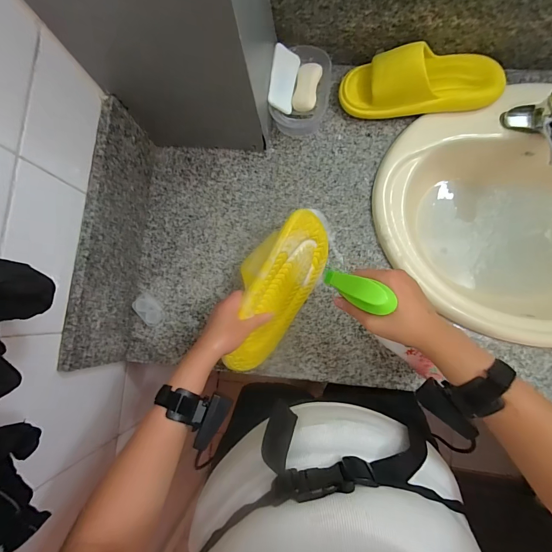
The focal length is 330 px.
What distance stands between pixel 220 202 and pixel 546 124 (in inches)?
22.13

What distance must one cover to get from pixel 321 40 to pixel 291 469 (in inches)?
26.05

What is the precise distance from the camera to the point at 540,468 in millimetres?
318

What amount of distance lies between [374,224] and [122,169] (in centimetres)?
43.6

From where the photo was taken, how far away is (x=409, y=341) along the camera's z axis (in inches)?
14.88

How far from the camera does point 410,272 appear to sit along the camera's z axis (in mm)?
560

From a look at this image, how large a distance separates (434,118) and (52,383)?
730 mm

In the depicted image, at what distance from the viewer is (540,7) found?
484 mm

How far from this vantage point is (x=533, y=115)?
0.55 m

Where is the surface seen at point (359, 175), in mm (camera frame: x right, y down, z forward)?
(153, -184, 608)

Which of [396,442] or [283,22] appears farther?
[283,22]

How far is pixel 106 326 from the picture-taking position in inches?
20.68

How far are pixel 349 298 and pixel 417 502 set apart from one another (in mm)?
215

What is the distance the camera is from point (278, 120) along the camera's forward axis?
0.60 meters

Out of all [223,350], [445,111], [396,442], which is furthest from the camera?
[445,111]

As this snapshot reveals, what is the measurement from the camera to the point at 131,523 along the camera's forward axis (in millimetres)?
328

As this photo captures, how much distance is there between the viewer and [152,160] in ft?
2.11

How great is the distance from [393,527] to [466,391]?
0.15m

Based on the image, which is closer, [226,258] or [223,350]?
[223,350]

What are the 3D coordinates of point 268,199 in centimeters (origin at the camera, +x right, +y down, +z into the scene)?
(-1.3, -14.1, 61.6)

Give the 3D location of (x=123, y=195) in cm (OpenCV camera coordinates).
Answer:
(-25.4, -13.4, 55.1)

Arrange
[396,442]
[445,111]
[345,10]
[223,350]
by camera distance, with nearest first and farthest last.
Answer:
1. [396,442]
2. [223,350]
3. [345,10]
4. [445,111]

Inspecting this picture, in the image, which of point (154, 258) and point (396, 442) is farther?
point (154, 258)
